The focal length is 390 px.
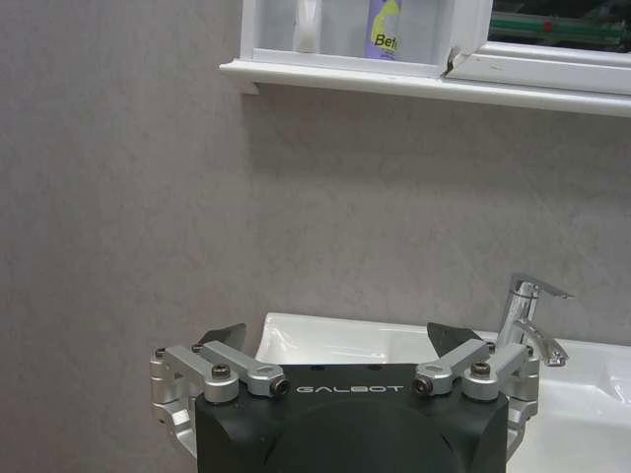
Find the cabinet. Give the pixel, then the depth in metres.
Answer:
(345,78), 0.500 metres

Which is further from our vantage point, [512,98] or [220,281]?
[220,281]

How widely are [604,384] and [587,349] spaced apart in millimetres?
60

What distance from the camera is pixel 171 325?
692 mm

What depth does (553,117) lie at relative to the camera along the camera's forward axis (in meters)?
0.62

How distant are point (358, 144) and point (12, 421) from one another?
2.715 feet

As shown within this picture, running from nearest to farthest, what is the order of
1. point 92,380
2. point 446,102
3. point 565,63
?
point 565,63, point 446,102, point 92,380

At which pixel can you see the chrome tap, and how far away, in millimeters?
(527, 315), 575 millimeters

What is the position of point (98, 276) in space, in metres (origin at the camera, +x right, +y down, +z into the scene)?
(-0.386, 0.062, 0.680)

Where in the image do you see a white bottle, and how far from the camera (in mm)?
[308,22], 511 mm

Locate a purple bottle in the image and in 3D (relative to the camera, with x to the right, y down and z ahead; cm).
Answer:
(386,24), at (9.4, -29.5, 52.4)

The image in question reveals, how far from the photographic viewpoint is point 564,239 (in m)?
0.65

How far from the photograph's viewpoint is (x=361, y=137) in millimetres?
628

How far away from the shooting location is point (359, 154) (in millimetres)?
632

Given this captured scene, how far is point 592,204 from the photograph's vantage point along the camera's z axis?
2.093 ft

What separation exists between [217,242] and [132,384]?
0.32 metres

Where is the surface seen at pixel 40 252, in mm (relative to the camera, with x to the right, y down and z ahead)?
(-485, 20, 676)

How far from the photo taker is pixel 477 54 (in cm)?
50.0

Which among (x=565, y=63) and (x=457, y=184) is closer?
(x=565, y=63)

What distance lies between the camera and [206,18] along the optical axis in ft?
1.99

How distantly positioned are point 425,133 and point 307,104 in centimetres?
19.5
